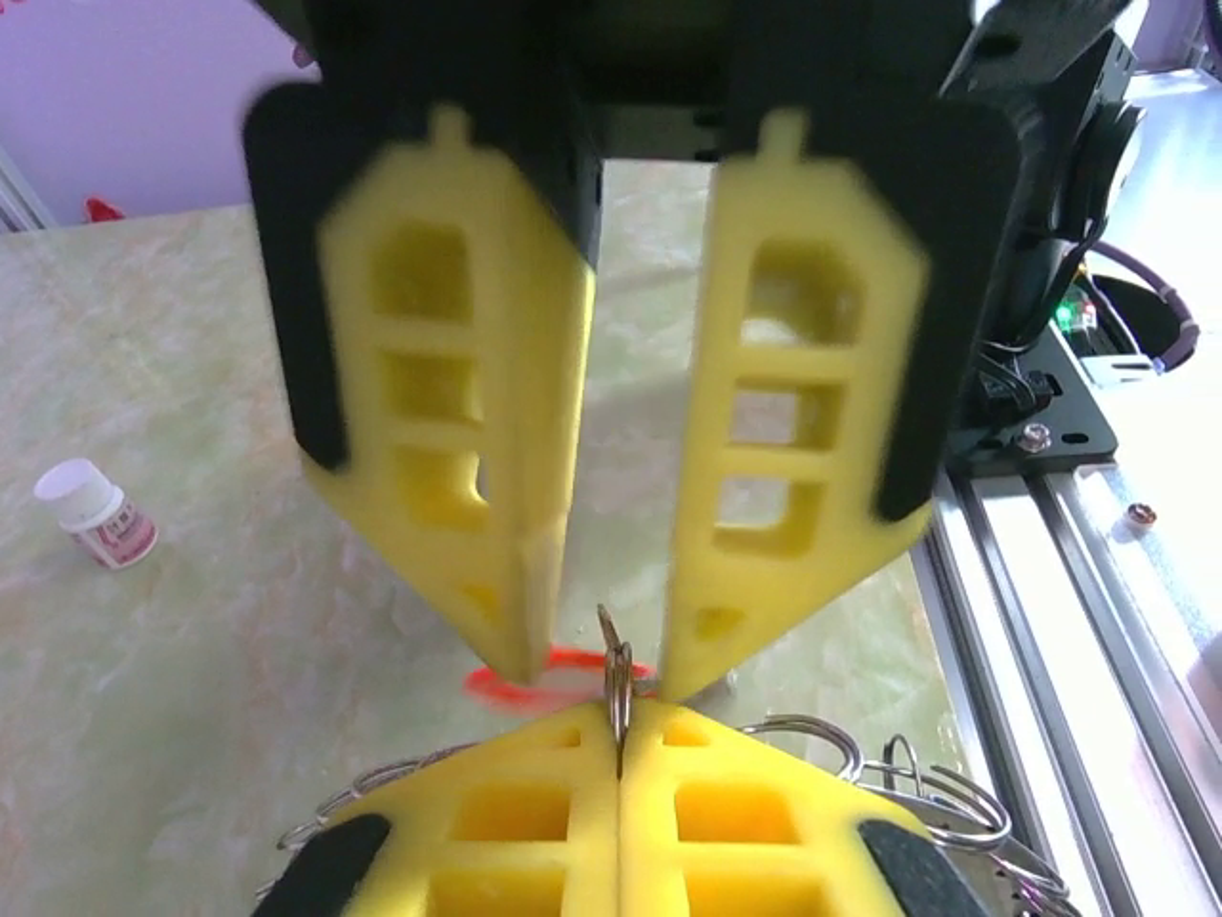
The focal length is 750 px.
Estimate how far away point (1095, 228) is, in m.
0.291
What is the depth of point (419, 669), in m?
0.298
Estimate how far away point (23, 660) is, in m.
0.330
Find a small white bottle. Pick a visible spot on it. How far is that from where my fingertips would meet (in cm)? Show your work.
Where the fingertips would meet: at (619, 692), depth ≈ 9.5 cm
Small white bottle: at (90, 507), depth ≈ 33.6 cm
Forward = object depth − fingertip depth = 33.6 − 9.5 = 24.1 cm
Right of the fingertips ≈ -23.7 cm
Down from the fingertips ≈ -0.7 cm
Straight-line distance = √(forward² + right² + down²) = √(24.1² + (-23.7)² + (-0.7)²) = 33.8 cm
